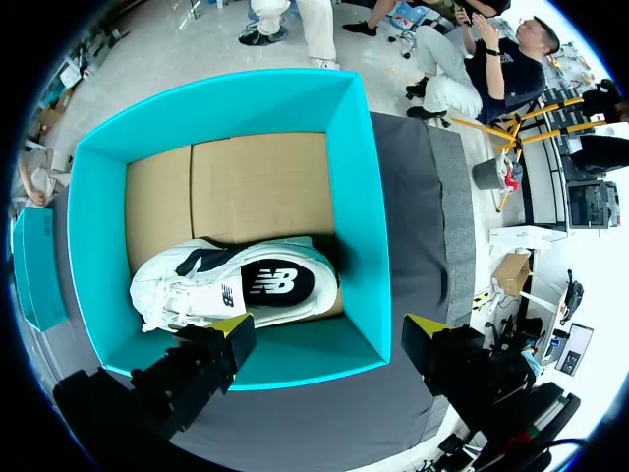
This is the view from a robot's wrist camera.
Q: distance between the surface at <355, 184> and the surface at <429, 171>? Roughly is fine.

about 22 centimeters

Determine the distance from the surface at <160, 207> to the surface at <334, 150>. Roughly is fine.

about 27 centimeters

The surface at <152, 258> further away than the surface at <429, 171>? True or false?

false

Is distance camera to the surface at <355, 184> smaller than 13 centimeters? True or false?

false

